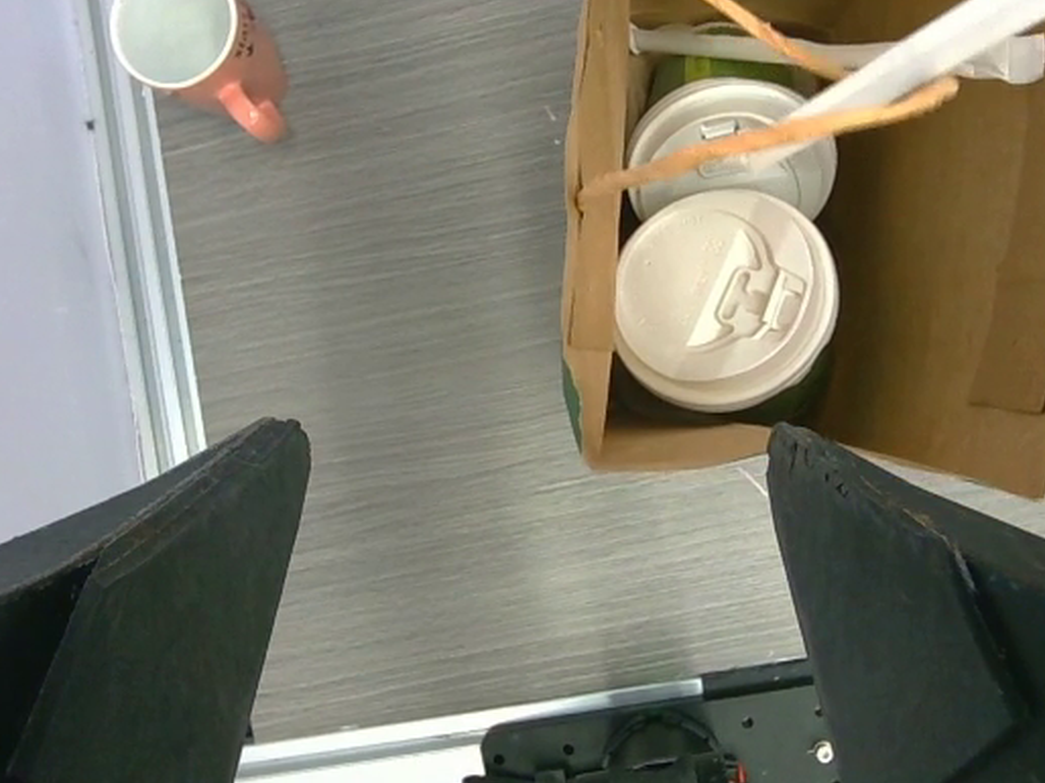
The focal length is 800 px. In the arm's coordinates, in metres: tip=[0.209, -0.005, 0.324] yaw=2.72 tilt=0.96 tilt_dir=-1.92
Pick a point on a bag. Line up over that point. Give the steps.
Bag: pixel (968, 220)
Going straight down, the gripper lands at: (599, 408)
Gap right in the image: about 0.127 m
Gap up in the image: about 0.062 m
Image right, in the arm's axes = (cos(yaw), sin(yaw)) = (cos(2.72), sin(2.72)) = (-0.912, 0.409)
Image up, in the arm's axes = (-sin(yaw), cos(yaw)) = (-0.409, -0.912)
Move = gap right * image right + gap up * image up = 0.127 * (-0.912, 0.409) + 0.062 * (-0.409, -0.912) = (-0.141, -0.005) m
Goal = tip + move = (0.209, -0.005) + (-0.141, -0.005) = (0.068, -0.010) m
Length of the move = sqrt((-0.141)^2 + (-0.005)^2) = 0.141 m
Lined up before the move (within 0.02 m)? 0.141 >= 0.02, so no
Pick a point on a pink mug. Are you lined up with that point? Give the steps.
Pink mug: pixel (188, 35)
Going straight down, the gripper lands at: (599, 408)
Gap right in the image: about -0.219 m
Gap up in the image: about 0.202 m
Image right, in the arm's axes = (cos(yaw), sin(yaw)) = (cos(2.72), sin(2.72)) = (-0.912, 0.409)
Image up, in the arm's axes = (-sin(yaw), cos(yaw)) = (-0.409, -0.912)
Move = gap right * image right + gap up * image up = -0.219 * (-0.912, 0.409) + 0.202 * (-0.409, -0.912) = (0.117, -0.274) m
Goal = tip + move = (0.209, -0.005) + (0.117, -0.274) = (0.326, -0.279) m
Length of the move = sqrt(0.117^2 + (-0.274)^2) = 0.298 m
Lined up (within 0.02 m)? 0.298 >= 0.02, so no
